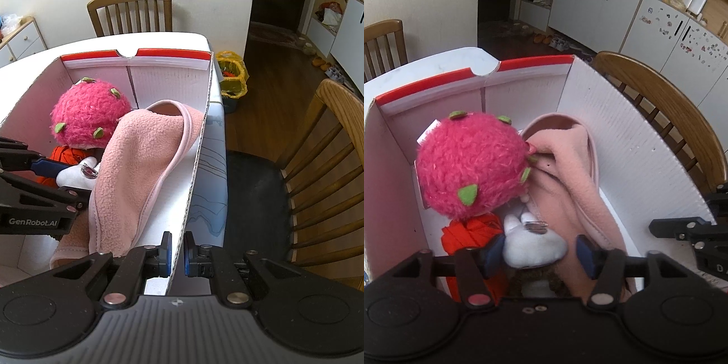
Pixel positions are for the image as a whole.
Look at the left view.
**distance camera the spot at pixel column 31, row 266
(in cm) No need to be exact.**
roughly 18 centimetres

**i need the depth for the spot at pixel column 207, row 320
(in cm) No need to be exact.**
roughly 4 centimetres

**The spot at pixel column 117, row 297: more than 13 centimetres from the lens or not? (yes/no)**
no

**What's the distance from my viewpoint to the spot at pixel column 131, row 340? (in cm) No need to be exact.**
roughly 4 centimetres

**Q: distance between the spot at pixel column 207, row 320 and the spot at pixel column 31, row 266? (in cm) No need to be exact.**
roughly 24 centimetres

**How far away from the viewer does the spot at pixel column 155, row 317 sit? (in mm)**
roughly 45 millimetres

